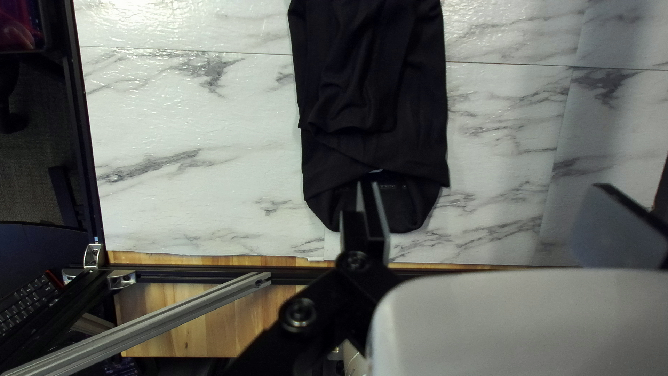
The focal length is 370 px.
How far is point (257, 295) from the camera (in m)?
0.55
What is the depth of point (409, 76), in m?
0.45
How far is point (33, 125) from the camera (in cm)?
125.2
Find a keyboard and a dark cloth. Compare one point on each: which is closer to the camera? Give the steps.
Keyboard: at (29, 297), depth ≈ 70.2 cm
Dark cloth: at (367, 42), depth ≈ 41.4 cm
Compare the depths: 41.4 < 70.2
Closer: dark cloth
